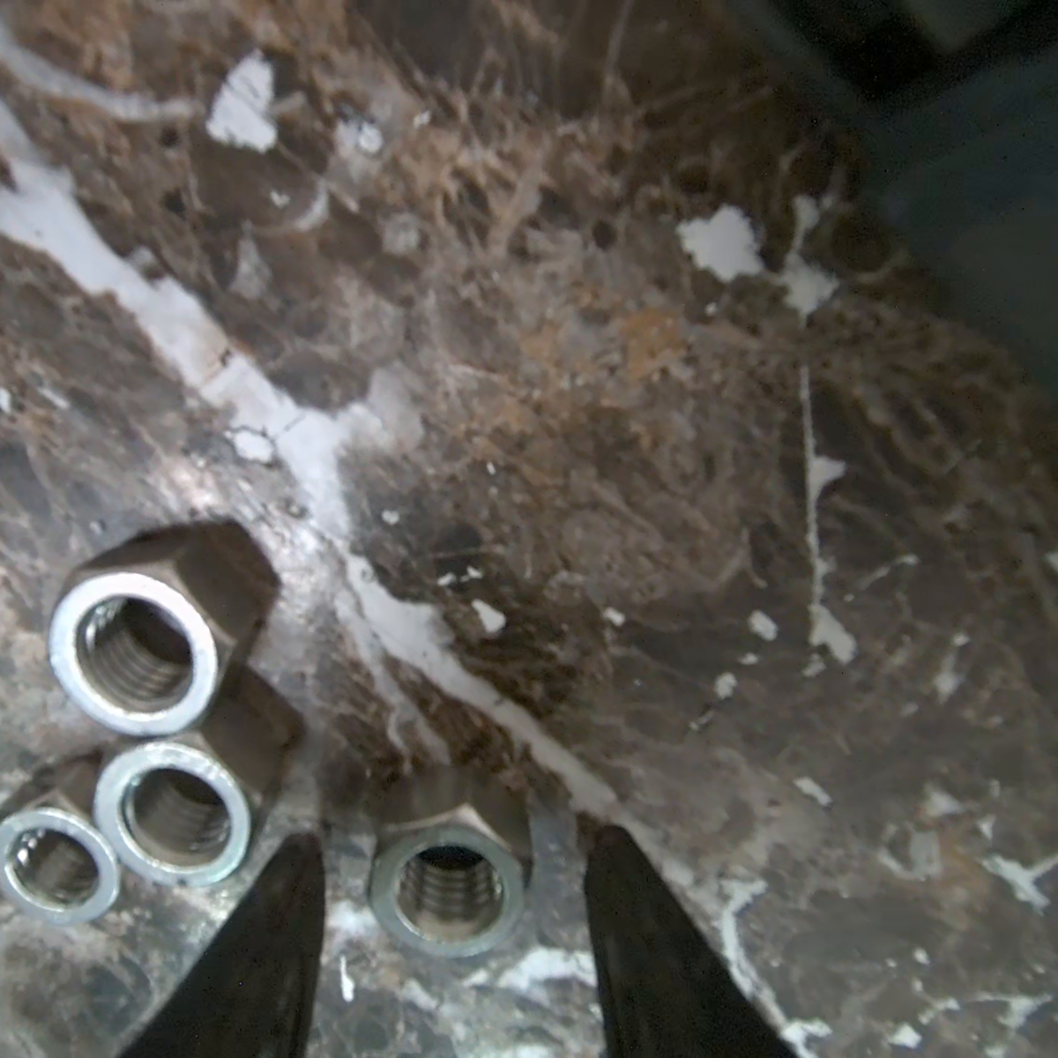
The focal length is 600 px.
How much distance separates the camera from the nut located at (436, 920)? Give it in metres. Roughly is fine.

0.10 m

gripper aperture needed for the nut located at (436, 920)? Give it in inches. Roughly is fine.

1 in

